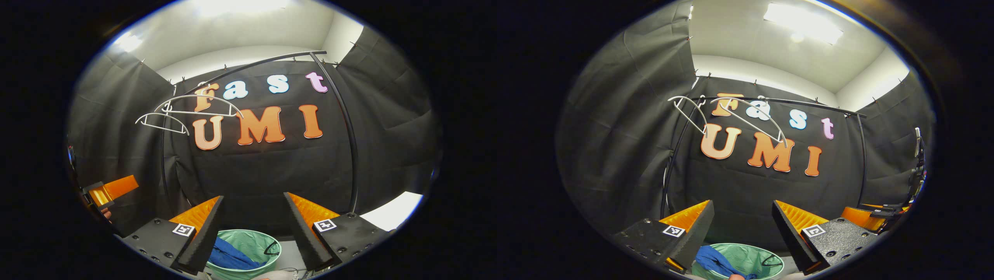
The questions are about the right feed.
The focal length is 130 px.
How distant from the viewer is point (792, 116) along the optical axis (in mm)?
1128

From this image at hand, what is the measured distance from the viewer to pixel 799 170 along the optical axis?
3.104 ft

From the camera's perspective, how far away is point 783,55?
157.6cm

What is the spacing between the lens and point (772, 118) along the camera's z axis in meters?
1.106

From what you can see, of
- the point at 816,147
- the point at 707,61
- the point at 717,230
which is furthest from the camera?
the point at 707,61

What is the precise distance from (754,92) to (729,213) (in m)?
1.314

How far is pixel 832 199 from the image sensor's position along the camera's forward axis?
74.1cm

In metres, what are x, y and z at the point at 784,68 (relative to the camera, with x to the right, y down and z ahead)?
(0.757, -1.570, 1.884)

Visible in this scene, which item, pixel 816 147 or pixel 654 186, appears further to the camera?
pixel 816 147

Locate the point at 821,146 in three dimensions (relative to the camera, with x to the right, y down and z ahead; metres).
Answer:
(0.692, 0.052, 0.979)

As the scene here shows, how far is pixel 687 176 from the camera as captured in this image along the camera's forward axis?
91.9 centimetres

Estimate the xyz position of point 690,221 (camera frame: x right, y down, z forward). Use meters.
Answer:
(-0.055, 0.091, 0.091)

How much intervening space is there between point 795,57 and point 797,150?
1.869m

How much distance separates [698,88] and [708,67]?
0.867 m

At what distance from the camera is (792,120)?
1117 millimetres

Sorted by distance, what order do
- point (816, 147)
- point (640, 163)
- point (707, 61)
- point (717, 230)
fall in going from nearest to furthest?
point (640, 163), point (717, 230), point (816, 147), point (707, 61)

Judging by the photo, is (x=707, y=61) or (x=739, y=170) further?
(x=707, y=61)

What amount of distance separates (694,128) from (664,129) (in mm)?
277

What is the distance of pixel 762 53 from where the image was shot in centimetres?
162.5

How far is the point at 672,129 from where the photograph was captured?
96.6cm

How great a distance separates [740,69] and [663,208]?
7.395 feet

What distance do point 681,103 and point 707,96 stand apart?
277 millimetres
